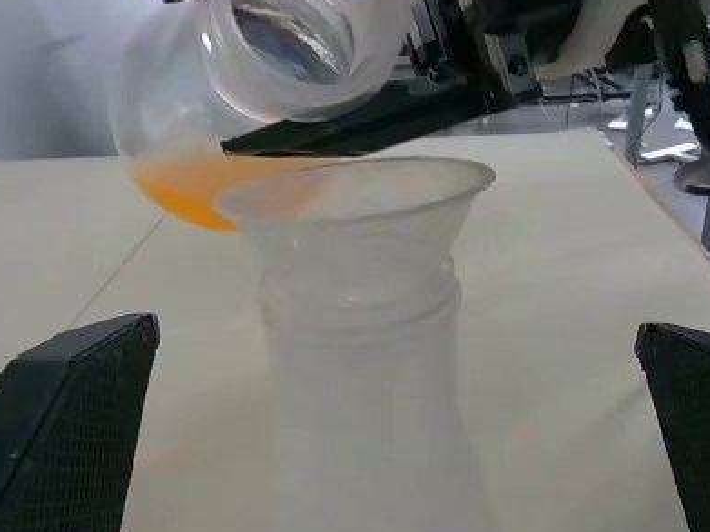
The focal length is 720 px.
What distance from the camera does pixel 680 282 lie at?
1.401 ft

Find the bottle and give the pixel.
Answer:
(382,476)

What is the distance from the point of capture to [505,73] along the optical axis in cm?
17.7

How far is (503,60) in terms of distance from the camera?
0.176 meters

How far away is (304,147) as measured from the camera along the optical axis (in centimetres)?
18.2

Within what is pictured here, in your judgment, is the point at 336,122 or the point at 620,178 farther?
the point at 620,178

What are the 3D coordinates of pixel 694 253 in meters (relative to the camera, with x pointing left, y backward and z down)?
(-0.221, -0.464, -0.008)

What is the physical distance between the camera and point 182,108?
19.0cm

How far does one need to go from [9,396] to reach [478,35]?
0.143 m

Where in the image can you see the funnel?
[353, 197]

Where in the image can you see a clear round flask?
(269, 39)

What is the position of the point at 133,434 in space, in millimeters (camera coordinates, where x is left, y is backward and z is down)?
(29, -91, 22)

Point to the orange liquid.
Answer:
[198,197]

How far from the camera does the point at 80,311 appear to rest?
45.3cm

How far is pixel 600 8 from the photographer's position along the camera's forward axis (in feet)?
0.610

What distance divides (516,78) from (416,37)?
0.027 metres

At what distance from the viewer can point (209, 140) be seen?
19.3 centimetres

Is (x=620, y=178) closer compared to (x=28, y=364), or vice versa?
(x=28, y=364)

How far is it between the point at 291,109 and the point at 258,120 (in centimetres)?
1.3

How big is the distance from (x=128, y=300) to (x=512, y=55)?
34.8cm
